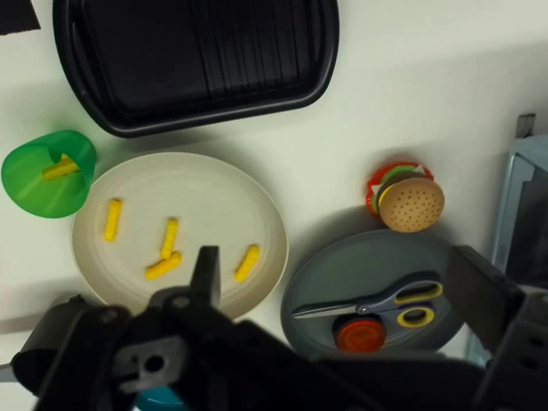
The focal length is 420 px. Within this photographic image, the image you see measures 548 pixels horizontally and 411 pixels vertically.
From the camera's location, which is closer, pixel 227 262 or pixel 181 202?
pixel 181 202

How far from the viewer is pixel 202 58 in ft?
1.346

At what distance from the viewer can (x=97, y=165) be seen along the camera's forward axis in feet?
1.493

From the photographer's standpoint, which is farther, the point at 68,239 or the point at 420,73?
the point at 68,239

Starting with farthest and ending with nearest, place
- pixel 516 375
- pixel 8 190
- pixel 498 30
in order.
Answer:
pixel 498 30 > pixel 8 190 > pixel 516 375

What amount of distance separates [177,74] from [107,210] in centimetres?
17.7

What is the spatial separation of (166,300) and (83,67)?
13.71 inches

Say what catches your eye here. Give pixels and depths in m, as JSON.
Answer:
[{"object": "pale round plate", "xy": [185, 180], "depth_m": 0.467}, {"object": "black tray", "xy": [202, 57], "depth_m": 0.410}, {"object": "green cup", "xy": [48, 196], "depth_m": 0.415}, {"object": "dark plate", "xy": [327, 274], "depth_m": 0.549}, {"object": "toy burger", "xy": [410, 202], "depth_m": 0.447}]

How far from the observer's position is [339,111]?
44.9 cm

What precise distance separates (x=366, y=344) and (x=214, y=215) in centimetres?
28.1

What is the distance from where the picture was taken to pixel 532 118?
1.546 ft

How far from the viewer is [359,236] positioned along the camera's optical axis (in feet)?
1.657

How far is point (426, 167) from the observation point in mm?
491

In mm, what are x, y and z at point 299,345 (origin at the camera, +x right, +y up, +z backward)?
(35, -192, -577)

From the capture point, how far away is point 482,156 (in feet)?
1.606

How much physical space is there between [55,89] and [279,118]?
23.1 centimetres

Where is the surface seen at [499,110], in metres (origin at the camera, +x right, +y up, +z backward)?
(0.240, 0.102, -0.464)

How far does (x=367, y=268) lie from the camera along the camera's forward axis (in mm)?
549
